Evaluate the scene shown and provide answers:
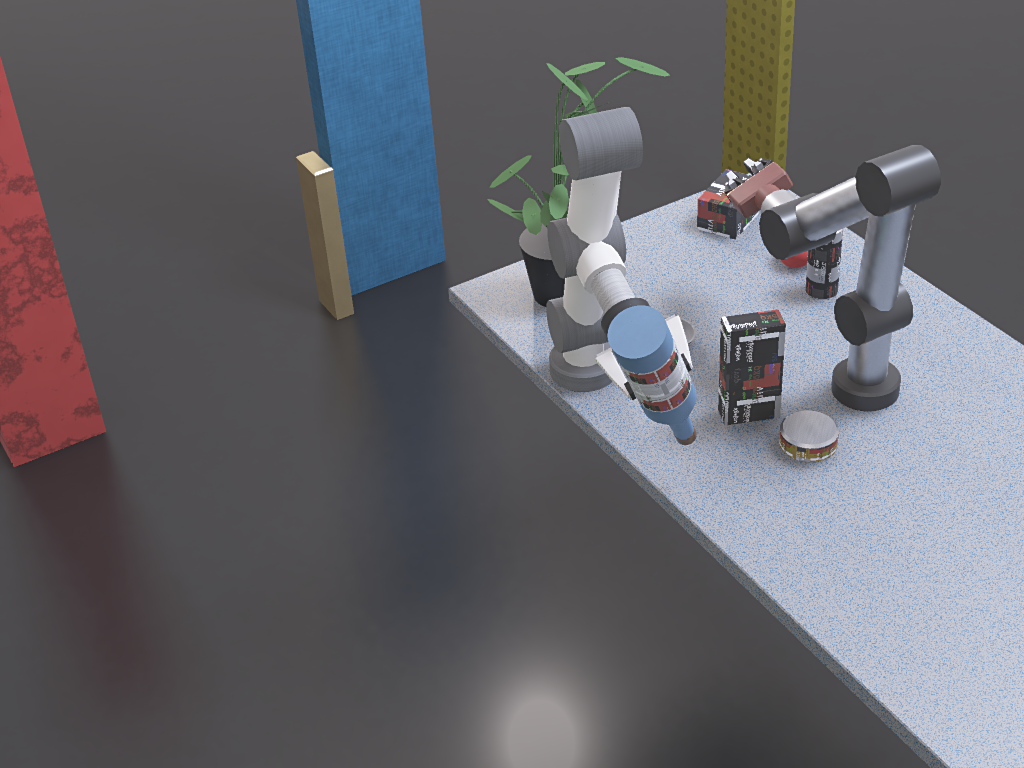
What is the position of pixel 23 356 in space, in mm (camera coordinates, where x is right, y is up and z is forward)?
(-1056, 59, 3408)

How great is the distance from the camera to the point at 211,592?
3.201m

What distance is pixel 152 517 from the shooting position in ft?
11.120

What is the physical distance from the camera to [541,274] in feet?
8.455

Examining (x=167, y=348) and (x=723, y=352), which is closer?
(x=723, y=352)

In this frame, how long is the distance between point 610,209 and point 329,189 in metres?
1.647

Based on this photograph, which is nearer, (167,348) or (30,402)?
(30,402)

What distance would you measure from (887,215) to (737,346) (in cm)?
28.3

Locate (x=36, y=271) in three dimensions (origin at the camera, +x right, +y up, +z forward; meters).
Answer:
(-1.001, 0.237, 3.319)

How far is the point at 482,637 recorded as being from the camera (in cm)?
306.2

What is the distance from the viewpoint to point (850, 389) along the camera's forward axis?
2.361 metres

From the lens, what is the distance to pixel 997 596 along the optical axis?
81.20 inches

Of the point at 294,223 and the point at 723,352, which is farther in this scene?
the point at 294,223

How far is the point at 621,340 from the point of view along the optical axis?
197.2 cm

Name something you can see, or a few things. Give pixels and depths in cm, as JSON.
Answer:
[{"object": "bottle", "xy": [654, 369], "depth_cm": 198.2}]

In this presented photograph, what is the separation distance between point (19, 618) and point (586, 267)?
63.10 inches

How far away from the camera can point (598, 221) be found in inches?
85.62

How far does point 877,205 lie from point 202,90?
322.9 centimetres
